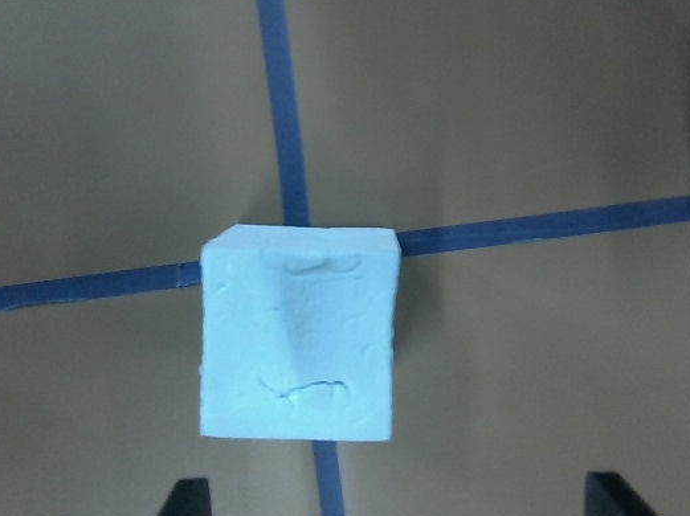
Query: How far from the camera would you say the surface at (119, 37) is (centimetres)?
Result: 23.3
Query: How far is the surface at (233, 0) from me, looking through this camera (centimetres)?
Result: 22.9
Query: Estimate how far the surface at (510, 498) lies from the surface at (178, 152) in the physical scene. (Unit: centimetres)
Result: 19.3
